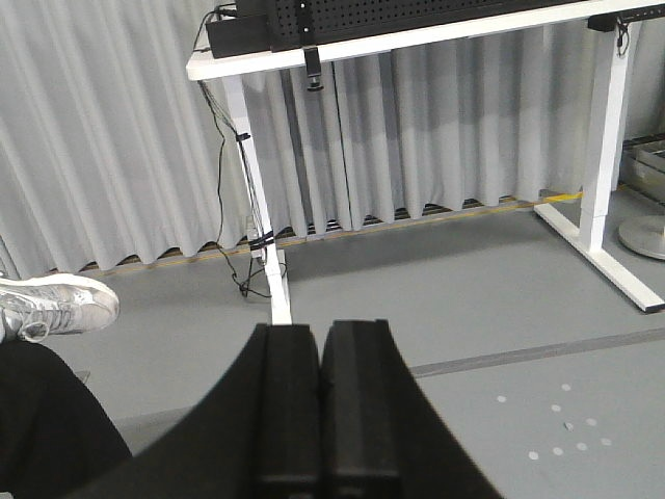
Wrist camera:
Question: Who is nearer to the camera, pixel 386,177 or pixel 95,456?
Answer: pixel 95,456

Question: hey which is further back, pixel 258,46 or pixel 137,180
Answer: pixel 137,180

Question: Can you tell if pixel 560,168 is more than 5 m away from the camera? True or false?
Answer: false

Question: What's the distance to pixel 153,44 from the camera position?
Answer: 1.73 m

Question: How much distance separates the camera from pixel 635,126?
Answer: 2.17 m

